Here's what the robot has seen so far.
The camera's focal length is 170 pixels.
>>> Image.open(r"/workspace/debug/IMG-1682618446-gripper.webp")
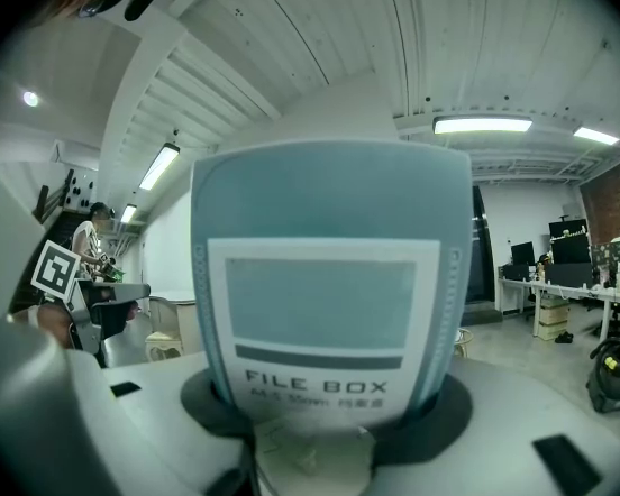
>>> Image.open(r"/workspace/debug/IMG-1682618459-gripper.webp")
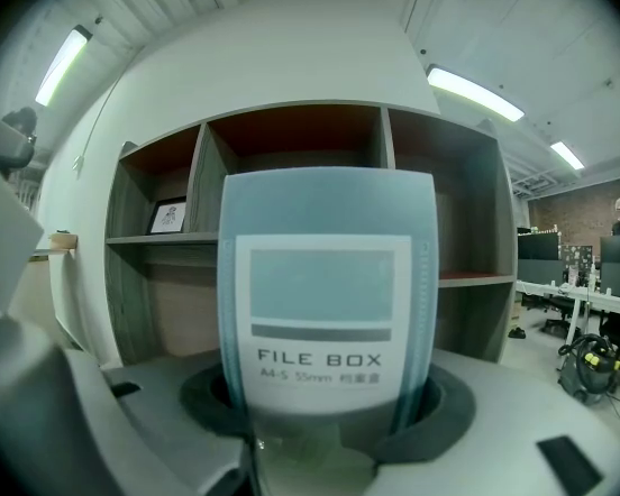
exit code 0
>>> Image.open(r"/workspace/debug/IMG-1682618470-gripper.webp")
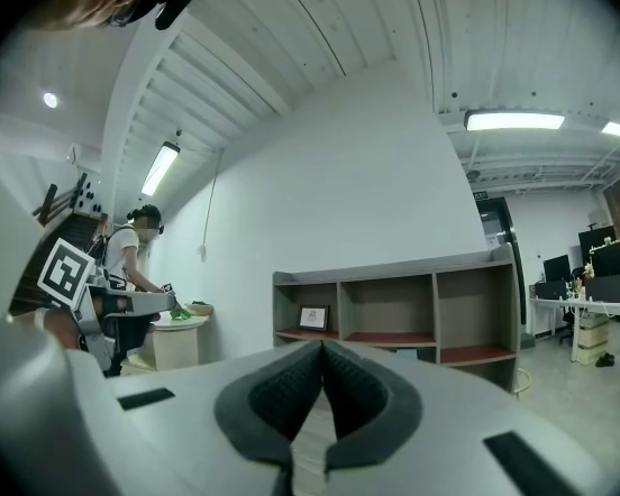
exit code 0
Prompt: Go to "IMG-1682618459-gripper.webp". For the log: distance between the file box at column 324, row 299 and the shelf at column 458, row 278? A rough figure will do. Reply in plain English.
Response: The segment joining the file box at column 324, row 299 and the shelf at column 458, row 278 has a length of 26 cm.

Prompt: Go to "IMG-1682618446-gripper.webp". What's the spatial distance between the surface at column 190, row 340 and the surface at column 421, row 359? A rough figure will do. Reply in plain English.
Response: Taking depth into account, the surface at column 190, row 340 and the surface at column 421, row 359 are 153 cm apart.

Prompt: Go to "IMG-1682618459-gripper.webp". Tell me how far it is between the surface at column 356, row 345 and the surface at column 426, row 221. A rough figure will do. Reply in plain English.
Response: The actual distance between the surface at column 356, row 345 and the surface at column 426, row 221 is close to 5 cm.

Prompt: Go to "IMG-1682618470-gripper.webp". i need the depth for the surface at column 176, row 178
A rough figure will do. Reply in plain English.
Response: The range from the camera to the surface at column 176, row 178 is 207 cm.

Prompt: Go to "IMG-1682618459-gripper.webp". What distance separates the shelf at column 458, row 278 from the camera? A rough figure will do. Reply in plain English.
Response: The camera's distance to the shelf at column 458, row 278 comes out to 20 cm.

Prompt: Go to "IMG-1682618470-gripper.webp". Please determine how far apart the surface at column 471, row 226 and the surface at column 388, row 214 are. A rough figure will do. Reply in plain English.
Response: The vector from the surface at column 471, row 226 to the surface at column 388, row 214 has a length of 33 cm.

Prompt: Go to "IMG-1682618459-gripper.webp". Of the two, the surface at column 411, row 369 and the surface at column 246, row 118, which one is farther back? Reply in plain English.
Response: Of the surface at column 411, row 369 and the surface at column 246, row 118, the one farther from the camera is the surface at column 246, row 118.

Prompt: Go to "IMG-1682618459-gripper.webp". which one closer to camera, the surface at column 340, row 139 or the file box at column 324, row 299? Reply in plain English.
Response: Comparing the surface at column 340, row 139 with the file box at column 324, row 299, the nearer to the camera is the file box at column 324, row 299.

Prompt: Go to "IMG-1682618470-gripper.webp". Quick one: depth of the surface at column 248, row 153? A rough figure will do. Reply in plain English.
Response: The distance between the lens and the surface at column 248, row 153 is 137 cm.

